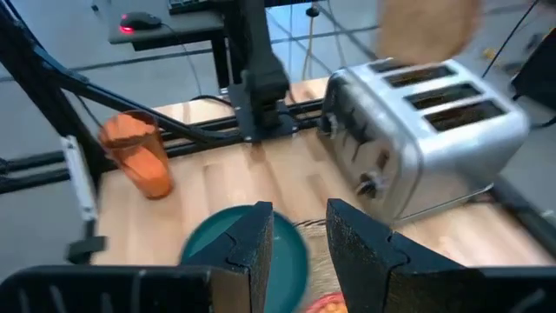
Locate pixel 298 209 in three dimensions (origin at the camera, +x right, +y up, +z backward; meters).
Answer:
(0.039, -0.095, -0.522)

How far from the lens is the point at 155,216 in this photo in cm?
51.1

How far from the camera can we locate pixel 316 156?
24.07 inches

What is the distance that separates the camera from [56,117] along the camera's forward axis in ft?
1.493

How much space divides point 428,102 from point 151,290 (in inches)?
19.37

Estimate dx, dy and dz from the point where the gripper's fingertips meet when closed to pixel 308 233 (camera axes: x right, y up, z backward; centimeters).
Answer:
(4.4, -11.1, -37.7)

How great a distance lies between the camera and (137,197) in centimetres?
53.6

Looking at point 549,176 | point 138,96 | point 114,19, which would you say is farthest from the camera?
point 138,96

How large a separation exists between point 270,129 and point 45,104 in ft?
1.311

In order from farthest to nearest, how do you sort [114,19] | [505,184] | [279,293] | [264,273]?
[114,19], [505,184], [279,293], [264,273]

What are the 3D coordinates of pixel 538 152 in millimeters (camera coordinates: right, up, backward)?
(1755, 39, -1872)

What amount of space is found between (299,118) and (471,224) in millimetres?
405

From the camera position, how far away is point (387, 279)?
5.9 cm

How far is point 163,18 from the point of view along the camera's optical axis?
0.913 meters

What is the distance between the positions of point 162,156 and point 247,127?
20.7cm

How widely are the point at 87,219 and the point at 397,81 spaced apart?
597mm

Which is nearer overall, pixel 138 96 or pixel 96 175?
pixel 96 175

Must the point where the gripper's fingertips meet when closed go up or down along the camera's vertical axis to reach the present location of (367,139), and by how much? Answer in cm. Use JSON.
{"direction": "up", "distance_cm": 4.9}

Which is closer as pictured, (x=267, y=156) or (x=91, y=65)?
(x=267, y=156)

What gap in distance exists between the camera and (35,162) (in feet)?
1.851

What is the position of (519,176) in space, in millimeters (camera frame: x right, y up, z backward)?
(1513, -115, -1734)

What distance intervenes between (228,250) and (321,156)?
56.0cm

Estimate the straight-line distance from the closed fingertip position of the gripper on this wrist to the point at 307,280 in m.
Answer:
0.338

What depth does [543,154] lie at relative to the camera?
6.120 ft

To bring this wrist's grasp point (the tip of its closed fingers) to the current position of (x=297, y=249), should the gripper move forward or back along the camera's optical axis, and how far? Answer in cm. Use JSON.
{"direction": "forward", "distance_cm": 33.8}

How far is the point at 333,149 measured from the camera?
0.590m

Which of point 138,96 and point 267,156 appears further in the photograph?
point 138,96
